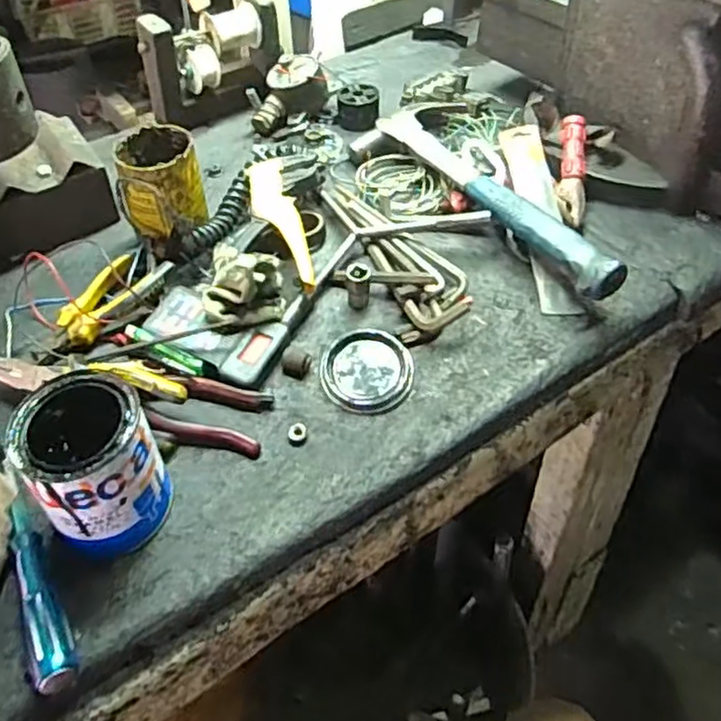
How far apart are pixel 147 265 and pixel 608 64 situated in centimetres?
50.2

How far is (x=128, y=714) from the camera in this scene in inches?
18.46

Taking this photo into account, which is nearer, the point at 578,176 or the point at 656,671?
the point at 578,176

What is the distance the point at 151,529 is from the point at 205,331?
16.7 centimetres

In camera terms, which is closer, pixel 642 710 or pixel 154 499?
pixel 154 499

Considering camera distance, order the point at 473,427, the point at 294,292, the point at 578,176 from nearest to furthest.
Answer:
the point at 473,427, the point at 294,292, the point at 578,176

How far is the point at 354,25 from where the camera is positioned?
95.7cm

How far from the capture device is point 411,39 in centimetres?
98.0

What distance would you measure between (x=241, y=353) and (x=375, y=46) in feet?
2.093

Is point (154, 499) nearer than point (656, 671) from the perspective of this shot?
Yes

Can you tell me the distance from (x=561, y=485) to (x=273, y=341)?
1.278 feet

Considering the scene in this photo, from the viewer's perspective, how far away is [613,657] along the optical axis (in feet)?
4.528

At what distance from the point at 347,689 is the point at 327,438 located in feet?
1.633

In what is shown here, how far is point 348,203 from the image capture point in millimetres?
694

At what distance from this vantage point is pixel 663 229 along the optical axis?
685 mm

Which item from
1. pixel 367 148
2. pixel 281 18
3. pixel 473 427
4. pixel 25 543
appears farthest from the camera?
pixel 281 18

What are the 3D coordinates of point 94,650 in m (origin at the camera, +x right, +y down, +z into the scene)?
(-0.168, 0.177, 0.446)

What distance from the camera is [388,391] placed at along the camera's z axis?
564 millimetres

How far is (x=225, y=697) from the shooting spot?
0.757 meters

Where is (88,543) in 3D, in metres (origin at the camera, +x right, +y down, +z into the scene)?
(-0.191, 0.124, 0.483)

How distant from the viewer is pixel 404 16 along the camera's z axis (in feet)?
3.196

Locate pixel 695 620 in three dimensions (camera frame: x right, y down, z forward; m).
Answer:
(0.589, 0.446, 1.351)

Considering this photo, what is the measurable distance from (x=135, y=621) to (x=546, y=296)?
0.419 meters
